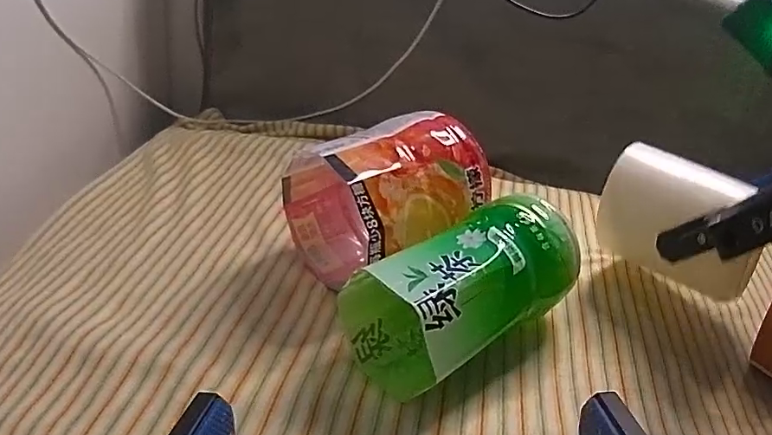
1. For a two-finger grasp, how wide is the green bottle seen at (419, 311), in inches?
2.1 in
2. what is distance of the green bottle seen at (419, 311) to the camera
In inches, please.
8.0 in
